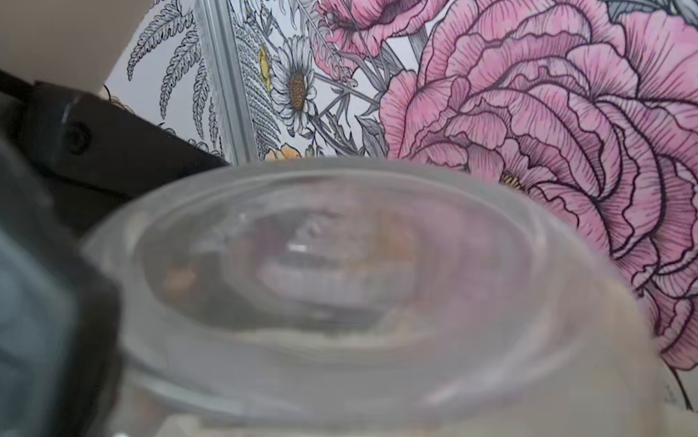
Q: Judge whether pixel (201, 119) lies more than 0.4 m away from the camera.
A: yep
